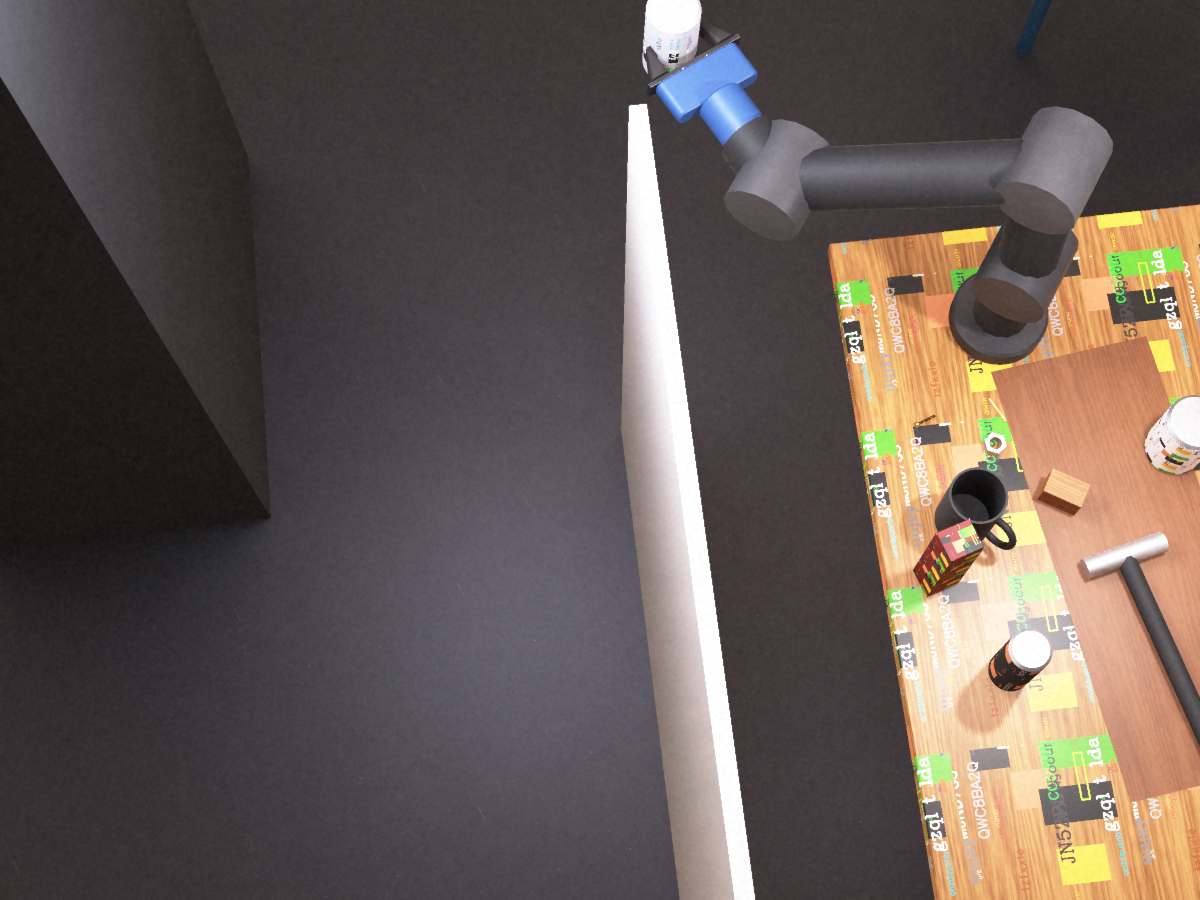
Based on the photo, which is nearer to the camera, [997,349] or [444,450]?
[997,349]

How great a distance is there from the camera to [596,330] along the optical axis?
3.304 meters

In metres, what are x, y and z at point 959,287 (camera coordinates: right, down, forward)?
(0.479, -0.216, 2.511)

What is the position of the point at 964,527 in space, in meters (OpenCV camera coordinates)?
(0.436, 0.093, 2.254)

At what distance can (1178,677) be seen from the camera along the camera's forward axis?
2.355 metres

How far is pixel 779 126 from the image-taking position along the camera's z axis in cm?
221.0

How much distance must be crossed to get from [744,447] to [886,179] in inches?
44.41

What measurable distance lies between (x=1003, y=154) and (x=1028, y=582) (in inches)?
23.44

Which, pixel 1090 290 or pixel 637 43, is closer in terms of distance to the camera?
pixel 1090 290

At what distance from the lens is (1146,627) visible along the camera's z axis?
2386 millimetres

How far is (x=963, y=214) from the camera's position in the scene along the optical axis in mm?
3371

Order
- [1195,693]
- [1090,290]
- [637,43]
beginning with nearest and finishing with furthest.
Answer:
[1195,693] → [1090,290] → [637,43]

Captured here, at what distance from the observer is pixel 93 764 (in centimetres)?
307.2

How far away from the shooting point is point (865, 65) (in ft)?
11.366

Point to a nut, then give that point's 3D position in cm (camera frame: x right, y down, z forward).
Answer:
(996,438), at (51.9, -1.5, 247.0)

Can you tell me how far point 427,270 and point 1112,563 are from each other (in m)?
1.420

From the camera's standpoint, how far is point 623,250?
10.995ft

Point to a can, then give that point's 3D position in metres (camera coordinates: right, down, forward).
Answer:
(672,31), at (0.086, -0.495, 2.229)

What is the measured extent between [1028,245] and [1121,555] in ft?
1.455
